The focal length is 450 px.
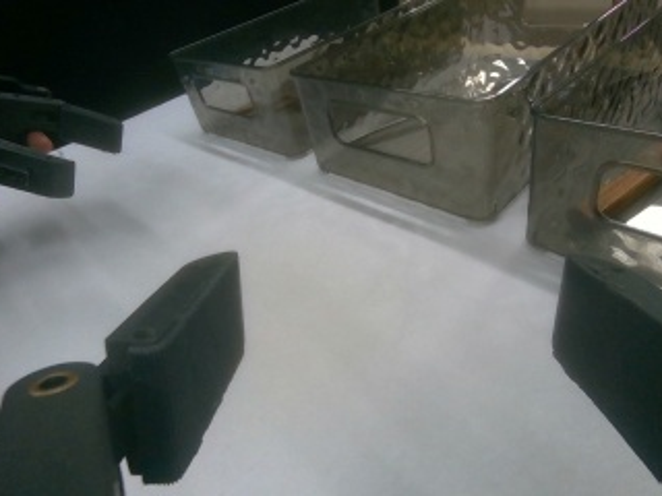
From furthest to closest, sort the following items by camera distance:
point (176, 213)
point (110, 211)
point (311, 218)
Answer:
point (110, 211) → point (176, 213) → point (311, 218)

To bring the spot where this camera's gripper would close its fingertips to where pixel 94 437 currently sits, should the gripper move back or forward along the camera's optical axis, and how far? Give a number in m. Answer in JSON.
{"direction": "back", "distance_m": 0.060}

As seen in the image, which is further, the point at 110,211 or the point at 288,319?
the point at 110,211

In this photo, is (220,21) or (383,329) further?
(220,21)

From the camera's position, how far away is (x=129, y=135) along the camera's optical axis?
0.495m

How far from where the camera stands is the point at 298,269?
26.5 cm

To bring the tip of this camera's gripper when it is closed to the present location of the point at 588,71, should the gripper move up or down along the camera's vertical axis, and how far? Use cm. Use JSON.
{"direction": "up", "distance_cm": 9.6}

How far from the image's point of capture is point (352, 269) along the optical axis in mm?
255

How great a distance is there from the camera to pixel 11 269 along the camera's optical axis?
330 millimetres

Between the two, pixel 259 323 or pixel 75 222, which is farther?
pixel 75 222

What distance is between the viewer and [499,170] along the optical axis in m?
0.243

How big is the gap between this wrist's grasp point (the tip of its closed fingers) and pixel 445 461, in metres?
0.093

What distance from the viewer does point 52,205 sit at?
39.6 centimetres

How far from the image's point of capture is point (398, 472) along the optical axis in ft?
0.537

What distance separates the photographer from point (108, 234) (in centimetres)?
34.0

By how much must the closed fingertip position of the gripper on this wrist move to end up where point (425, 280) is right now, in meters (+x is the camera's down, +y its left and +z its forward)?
(0.010, -0.035, 0.125)

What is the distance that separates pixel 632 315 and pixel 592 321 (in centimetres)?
1.0

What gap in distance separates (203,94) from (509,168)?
11.28 inches

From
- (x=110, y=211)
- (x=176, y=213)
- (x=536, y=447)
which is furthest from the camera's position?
(x=110, y=211)

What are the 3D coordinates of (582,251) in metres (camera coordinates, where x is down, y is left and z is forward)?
(0.002, -0.123, 0.213)

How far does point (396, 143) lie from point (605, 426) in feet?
0.647

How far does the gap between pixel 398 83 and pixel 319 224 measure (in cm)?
18.4

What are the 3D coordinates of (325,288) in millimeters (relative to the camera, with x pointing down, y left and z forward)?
(22, 2, 248)

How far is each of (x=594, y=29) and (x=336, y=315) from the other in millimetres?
240

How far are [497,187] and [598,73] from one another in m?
0.078

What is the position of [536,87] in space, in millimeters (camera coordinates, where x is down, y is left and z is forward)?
(-87, -112, 237)

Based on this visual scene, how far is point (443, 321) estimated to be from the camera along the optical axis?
21.3cm
